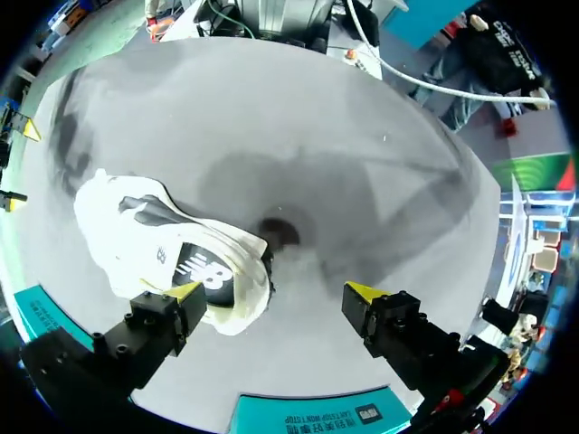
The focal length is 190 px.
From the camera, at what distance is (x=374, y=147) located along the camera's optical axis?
24.4 centimetres

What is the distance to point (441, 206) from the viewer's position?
0.268m

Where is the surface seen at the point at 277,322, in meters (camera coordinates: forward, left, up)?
(0.238, 0.008, -0.147)

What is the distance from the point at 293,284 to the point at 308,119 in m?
0.217

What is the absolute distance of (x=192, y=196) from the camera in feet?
0.710

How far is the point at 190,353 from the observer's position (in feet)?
0.732

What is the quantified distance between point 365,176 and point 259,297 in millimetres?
205

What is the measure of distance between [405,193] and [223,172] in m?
0.266

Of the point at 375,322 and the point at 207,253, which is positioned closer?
the point at 375,322

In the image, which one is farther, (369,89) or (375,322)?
(369,89)

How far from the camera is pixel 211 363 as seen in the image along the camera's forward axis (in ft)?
0.746

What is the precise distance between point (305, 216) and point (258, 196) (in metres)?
0.062

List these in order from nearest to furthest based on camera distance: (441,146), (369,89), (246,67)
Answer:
(246,67) < (369,89) < (441,146)

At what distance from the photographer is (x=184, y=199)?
0.215 metres

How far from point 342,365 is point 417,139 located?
424 mm

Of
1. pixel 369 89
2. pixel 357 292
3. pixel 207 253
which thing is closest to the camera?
pixel 357 292

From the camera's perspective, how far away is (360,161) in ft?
0.792

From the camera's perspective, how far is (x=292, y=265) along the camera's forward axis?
236 mm

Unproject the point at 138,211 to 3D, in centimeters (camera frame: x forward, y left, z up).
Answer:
(14.5, 13.8, 0.5)

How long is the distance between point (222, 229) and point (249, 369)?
235mm

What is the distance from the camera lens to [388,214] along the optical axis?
0.823 feet

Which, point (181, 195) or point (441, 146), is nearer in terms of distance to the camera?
point (181, 195)

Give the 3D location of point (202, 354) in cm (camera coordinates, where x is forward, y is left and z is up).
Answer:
(22.6, 12.8, -22.0)
